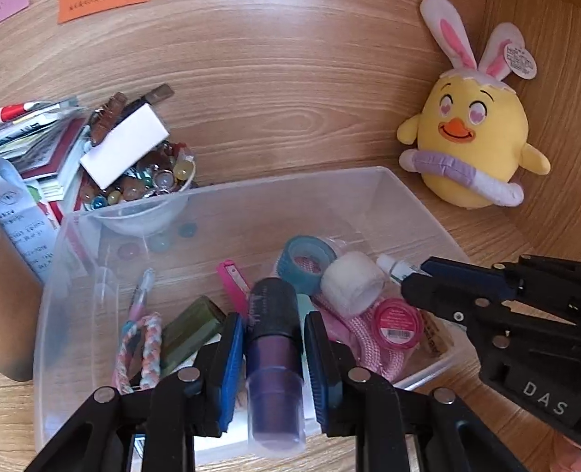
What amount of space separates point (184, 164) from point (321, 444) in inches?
9.42

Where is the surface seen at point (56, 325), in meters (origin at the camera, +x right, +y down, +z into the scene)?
(-0.123, 0.046, 0.105)

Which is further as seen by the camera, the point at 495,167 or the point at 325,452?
the point at 495,167

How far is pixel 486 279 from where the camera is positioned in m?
0.123

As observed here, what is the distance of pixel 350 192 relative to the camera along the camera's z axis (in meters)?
0.232

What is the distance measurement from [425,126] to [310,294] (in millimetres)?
276

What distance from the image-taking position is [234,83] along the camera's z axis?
25.4 cm

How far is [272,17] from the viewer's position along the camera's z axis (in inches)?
8.49

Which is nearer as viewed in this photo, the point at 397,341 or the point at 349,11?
the point at 397,341

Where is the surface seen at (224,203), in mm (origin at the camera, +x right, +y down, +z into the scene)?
(-46, -23, 194)

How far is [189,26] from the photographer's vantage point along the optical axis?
195mm

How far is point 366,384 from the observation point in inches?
2.81

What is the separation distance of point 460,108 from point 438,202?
0.126 metres

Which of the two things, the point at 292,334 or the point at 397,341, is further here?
the point at 397,341

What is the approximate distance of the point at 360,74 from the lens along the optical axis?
0.293 metres

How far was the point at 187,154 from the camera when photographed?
23.4 centimetres

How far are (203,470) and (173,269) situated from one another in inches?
6.15
